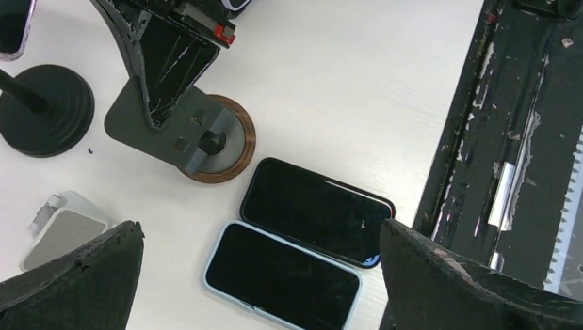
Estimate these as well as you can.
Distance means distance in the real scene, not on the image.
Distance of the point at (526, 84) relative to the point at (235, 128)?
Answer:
0.323 m
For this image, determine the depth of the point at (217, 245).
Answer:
0.412 m
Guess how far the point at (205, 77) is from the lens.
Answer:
0.471 m
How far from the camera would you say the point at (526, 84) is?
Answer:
0.465 m
